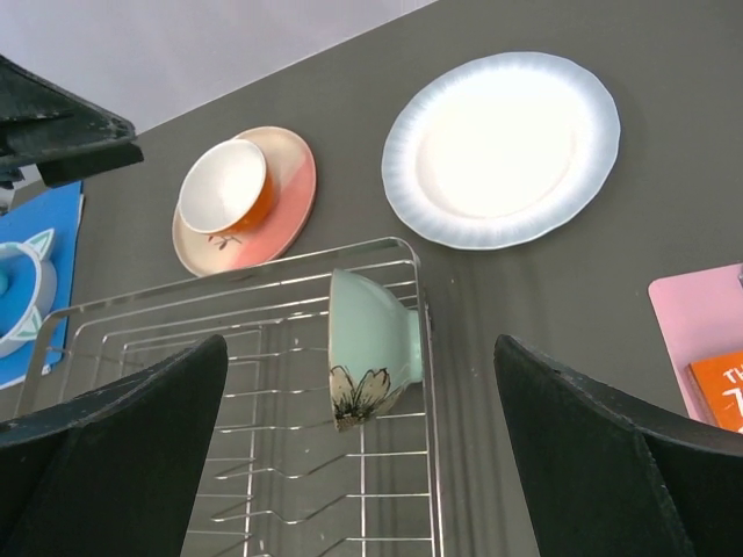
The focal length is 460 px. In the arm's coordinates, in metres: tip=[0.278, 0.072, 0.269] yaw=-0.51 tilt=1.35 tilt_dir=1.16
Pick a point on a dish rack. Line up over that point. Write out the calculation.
Dish rack: pixel (293, 487)
Spot straight below the gripper: (494, 436)
Offset right in the picture: about -0.183 m
Offset up in the picture: about -0.035 m
Picture right, in the arm's axes = (cos(yaw), sin(yaw)) = (cos(-0.51), sin(-0.51)) = (0.873, -0.488)
Picture up, in the arm's axes = (-sin(yaw), cos(yaw)) = (0.488, 0.873)
Move = offset right * picture right + offset up * picture up = -0.183 * (0.873, -0.488) + (-0.035) * (0.488, 0.873) = (-0.177, 0.059) m
Target = tip + move = (0.278, 0.072) + (-0.177, 0.059) = (0.101, 0.131) m
Length of the move = sqrt((-0.177)^2 + 0.059^2) = 0.187 m
Lined up already (within 0.02 m)? 0.187 >= 0.02, so no
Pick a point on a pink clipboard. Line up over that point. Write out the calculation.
Pink clipboard: pixel (698, 306)
Spot straight below the gripper: (494, 436)
Offset right in the picture: about 0.160 m
Offset up in the picture: about 0.083 m
Picture right, in the arm's axes = (cos(yaw), sin(yaw)) = (cos(-0.51), sin(-0.51)) = (0.873, -0.488)
Picture up, in the arm's axes = (-sin(yaw), cos(yaw)) = (0.488, 0.873)
Move = offset right * picture right + offset up * picture up = 0.160 * (0.873, -0.488) + 0.083 * (0.488, 0.873) = (0.180, -0.006) m
Target = tip + move = (0.278, 0.072) + (0.180, -0.006) = (0.458, 0.066) m
Length of the move = sqrt(0.180^2 + (-0.006)^2) = 0.180 m
Lined up already (within 0.02 m)? 0.180 >= 0.02, so no
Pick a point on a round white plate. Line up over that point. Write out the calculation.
Round white plate: pixel (504, 147)
Spot straight below the gripper: (494, 436)
Offset right in the picture: about 0.044 m
Offset up in the picture: about 0.254 m
Picture right, in the arm's axes = (cos(yaw), sin(yaw)) = (cos(-0.51), sin(-0.51)) = (0.873, -0.488)
Picture up, in the arm's axes = (-sin(yaw), cos(yaw)) = (0.488, 0.873)
Move = offset right * picture right + offset up * picture up = 0.044 * (0.873, -0.488) + 0.254 * (0.488, 0.873) = (0.162, 0.200) m
Target = tip + move = (0.278, 0.072) + (0.162, 0.200) = (0.440, 0.272) m
Length of the move = sqrt(0.162^2 + 0.200^2) = 0.257 m
Lined up already (within 0.02 m)? 0.257 >= 0.02, so no
